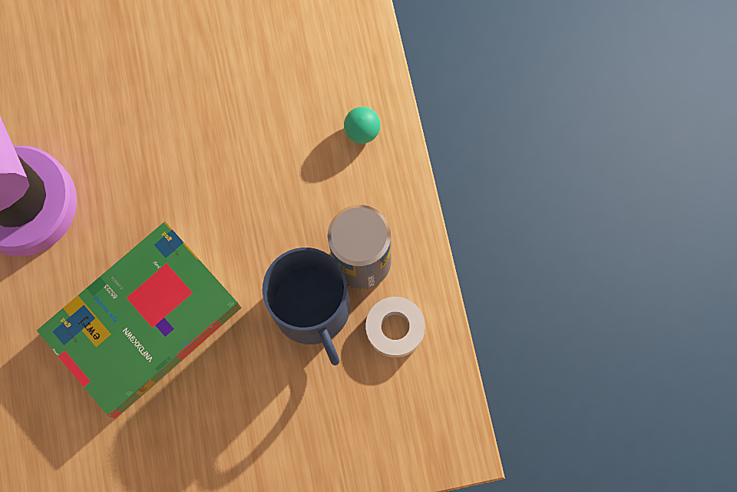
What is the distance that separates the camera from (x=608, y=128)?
2062 millimetres

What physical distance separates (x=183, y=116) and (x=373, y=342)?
35.7 cm

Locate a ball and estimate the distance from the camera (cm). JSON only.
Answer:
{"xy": [361, 124], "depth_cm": 122.1}

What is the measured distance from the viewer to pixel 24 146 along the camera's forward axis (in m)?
1.234

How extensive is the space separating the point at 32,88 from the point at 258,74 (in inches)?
10.75

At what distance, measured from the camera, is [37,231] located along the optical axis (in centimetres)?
120.5

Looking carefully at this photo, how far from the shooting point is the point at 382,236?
1.104 metres

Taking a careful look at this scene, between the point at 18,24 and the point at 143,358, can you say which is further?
the point at 18,24

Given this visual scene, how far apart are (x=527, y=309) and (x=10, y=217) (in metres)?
1.071

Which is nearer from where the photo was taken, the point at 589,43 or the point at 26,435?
the point at 26,435

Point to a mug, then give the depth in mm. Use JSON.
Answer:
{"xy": [308, 297], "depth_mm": 1211}

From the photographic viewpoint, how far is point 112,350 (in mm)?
1173

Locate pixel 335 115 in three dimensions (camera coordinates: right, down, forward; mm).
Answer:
(-39, -155, 1268)

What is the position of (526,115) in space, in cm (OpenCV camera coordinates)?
(30.6, -25.3, 207.2)

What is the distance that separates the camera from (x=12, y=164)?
1050 mm

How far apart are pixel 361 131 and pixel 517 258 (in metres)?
0.846

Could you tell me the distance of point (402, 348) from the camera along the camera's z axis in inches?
46.42

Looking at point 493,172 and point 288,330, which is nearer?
point 288,330

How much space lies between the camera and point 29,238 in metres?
1.204
